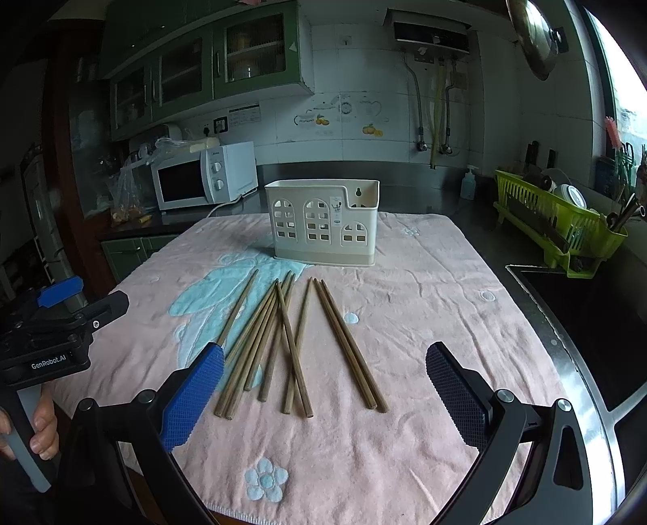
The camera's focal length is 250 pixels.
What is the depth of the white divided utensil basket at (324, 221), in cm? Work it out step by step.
Real size ≈ 18.7 cm
Edges: (270, 219), (376, 223)
Size in pixels = √((376 − 270)² + (223 − 219)²) = 106 px
Depth = focal length × real size / size in pixels = 250 × 18.7 / 106 = 44.1 cm
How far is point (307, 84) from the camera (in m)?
0.798
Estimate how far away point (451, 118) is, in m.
0.918
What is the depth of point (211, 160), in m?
0.848
